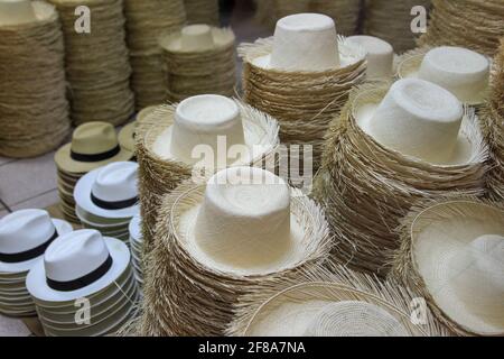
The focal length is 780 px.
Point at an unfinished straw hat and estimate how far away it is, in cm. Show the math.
Pixel: (332, 309)
Edge pixels: (235, 306), (430, 313)
Span in pixels = sqrt((430 - 235)**2 + (313 - 306)**2) = 195 px
Real span ~ 41.1 cm
Depth = focal length * real span / span in pixels = 780 * 41.1 / 195 = 164.4 cm
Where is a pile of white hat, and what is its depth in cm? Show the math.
Pixel: (394, 164)
Edge pixels: (334, 254), (453, 94)
Span in pixels = sqrt((453 - 334)**2 + (254 - 94)**2) = 199 px
Real span ~ 50.3 cm
Depth = focal length * real span / span in pixels = 780 * 50.3 / 199 = 197.2 cm
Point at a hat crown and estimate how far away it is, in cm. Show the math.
Pixel: (244, 218)
Edge pixels: (235, 266), (254, 168)
Span in pixels = sqrt((254 - 235)**2 + (266 - 168)**2) = 100 px
Real span ~ 22.7 cm
Depth = focal length * real span / span in pixels = 780 * 22.7 / 100 = 177.1 cm
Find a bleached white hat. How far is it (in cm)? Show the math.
Pixel: (418, 122)
Edge pixels: (361, 106), (472, 144)
Span in pixels = sqrt((472 - 361)**2 + (144 - 106)**2) = 117 px
Real span ~ 29.4 cm
Depth = focal length * real span / span in pixels = 780 * 29.4 / 117 = 196.0 cm
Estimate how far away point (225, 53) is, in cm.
398.4
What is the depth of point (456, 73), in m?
2.291
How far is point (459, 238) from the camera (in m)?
1.865
